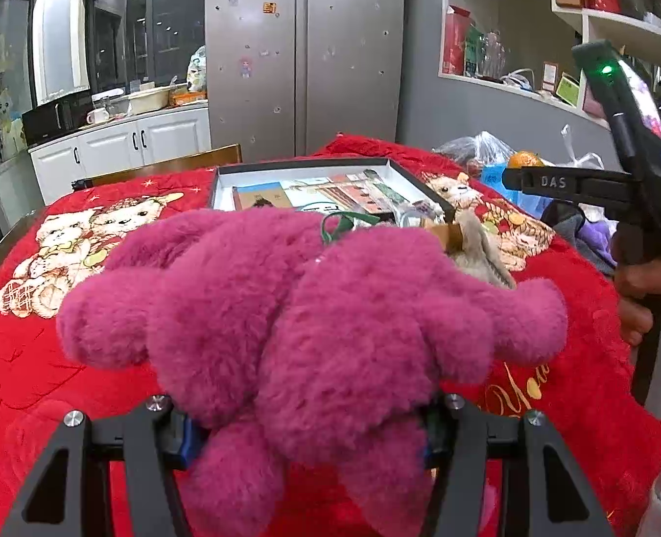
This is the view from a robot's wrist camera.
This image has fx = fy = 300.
Prompt: Does the magenta plush toy seen at (304, 329) appear closer to the camera than the shallow open box seen at (314, 172) in this picture? Answer yes or no.
Response: yes

Prompt: For this image, determine the depth of the spot at pixel (339, 407). In centimeters, please. Roughly is fine. Just the number.
Response: 7

Prompt: So how far away from us is the spot at pixel (293, 238) in this picture, in centimeters? Roughly is fine. Just the number.
Response: 9

